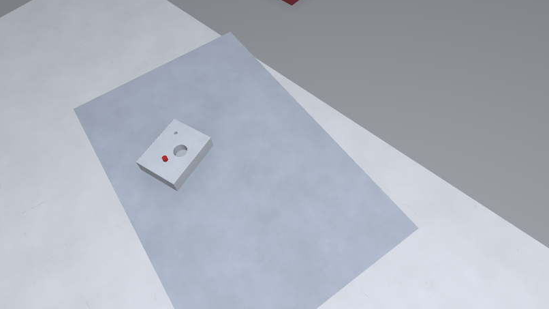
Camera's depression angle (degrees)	60
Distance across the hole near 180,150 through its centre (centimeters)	2.1
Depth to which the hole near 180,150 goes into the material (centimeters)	1.5
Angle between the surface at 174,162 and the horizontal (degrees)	0
